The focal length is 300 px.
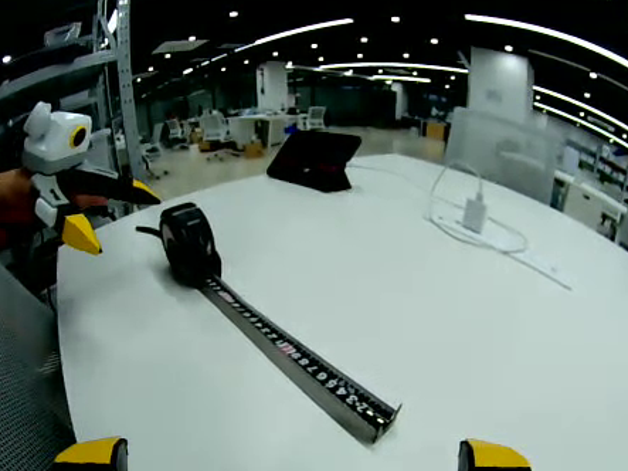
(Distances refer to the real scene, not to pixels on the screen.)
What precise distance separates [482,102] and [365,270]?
5398mm

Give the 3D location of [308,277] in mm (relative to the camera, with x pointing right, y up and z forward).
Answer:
(-6, -47, 333)

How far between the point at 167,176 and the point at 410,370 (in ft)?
12.781

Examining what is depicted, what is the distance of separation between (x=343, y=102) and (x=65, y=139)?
6.224 meters

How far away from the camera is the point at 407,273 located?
13.73 inches

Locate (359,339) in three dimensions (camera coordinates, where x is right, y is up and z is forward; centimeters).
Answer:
(4.0, -8.9, 24.8)

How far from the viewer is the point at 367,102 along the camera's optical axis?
583.9cm

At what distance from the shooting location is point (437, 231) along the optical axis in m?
0.463

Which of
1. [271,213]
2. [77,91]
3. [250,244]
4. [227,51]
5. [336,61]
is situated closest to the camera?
[250,244]

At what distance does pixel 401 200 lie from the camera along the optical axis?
592mm

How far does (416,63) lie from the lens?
16.946ft

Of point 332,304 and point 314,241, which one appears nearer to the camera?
point 332,304

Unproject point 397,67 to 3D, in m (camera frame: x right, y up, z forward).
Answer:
(1.762, 3.606, 5.454)

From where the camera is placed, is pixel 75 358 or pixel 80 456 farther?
pixel 75 358

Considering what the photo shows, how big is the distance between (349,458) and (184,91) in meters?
6.412

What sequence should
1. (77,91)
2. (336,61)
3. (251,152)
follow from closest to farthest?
(77,91) < (251,152) < (336,61)

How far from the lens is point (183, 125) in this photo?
200.41 inches

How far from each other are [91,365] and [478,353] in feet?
1.180

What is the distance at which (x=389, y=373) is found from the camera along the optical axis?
0.699ft

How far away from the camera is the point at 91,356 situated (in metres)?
0.210

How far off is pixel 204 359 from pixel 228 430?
0.072 meters

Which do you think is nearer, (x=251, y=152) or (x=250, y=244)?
(x=250, y=244)

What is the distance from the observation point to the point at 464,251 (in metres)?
0.408
